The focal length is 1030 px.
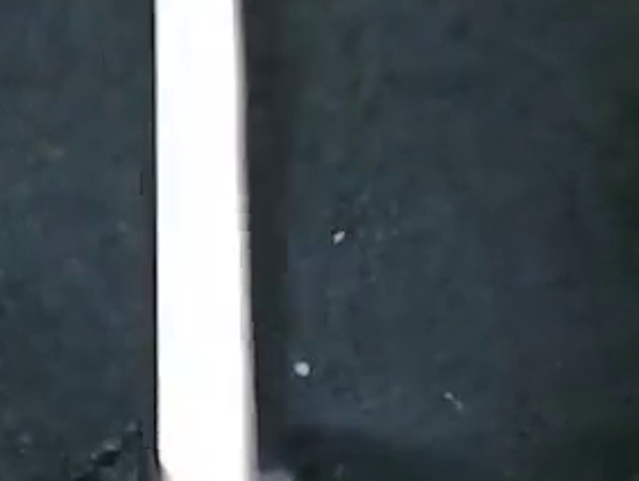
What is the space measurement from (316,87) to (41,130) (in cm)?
2.8

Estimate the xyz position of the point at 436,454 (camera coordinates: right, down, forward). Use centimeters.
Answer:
(1.4, 2.5, 11.9)

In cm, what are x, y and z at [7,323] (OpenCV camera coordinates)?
(-3.4, 0.9, 10.9)

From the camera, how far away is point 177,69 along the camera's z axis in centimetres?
10.2

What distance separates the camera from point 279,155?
0.106 meters

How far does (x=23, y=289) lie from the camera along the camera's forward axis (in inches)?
4.26

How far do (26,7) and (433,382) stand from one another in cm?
5.8

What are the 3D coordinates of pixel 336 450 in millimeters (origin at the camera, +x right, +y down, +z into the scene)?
(2, 24, 117)

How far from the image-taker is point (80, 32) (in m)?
0.101

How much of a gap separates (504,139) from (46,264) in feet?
0.161

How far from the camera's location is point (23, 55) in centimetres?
10.1

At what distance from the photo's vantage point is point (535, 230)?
0.362 feet

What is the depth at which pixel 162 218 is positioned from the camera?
0.106 m

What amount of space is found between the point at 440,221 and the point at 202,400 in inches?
1.26

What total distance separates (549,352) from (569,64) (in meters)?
0.031

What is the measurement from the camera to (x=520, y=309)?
113mm

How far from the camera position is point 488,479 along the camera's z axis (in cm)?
12.0
